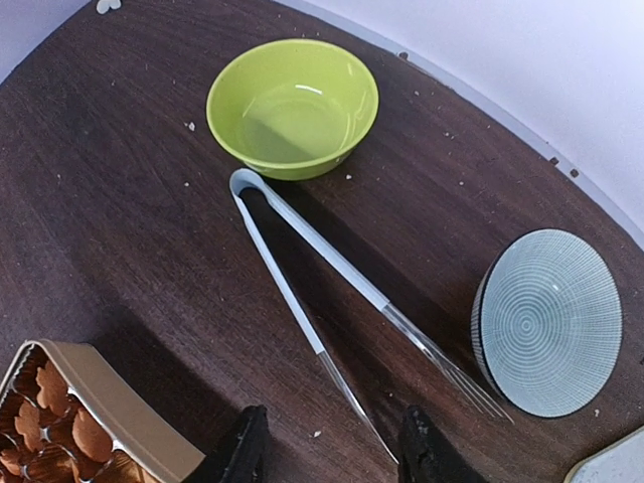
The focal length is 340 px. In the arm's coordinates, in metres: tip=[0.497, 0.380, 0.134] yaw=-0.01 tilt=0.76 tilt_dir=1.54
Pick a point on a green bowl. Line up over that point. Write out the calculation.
Green bowl: at (292, 105)
Going straight down, the gripper lands at: (329, 387)
Error right in the image ~ -0.025 m
Error up in the image ~ 0.200 m
Image right, in the arm's axes = (cos(yaw), sin(yaw)) = (cos(-0.01), sin(-0.01)) = (1.000, -0.010)
Image up, in the arm's axes = (-sin(yaw), cos(yaw)) = (0.010, 1.000)
Move = error right * image right + error up * image up = -0.025 * (1.000, -0.010) + 0.200 * (0.010, 1.000) = (-0.023, 0.200) m
Goal = tip + move = (0.497, 0.380) + (-0.023, 0.200) = (0.474, 0.580) m
Distance to move = sqrt((-0.023)**2 + 0.200**2) = 0.201 m
Already lined up (within 0.02 m)? 0.201 >= 0.02, so no
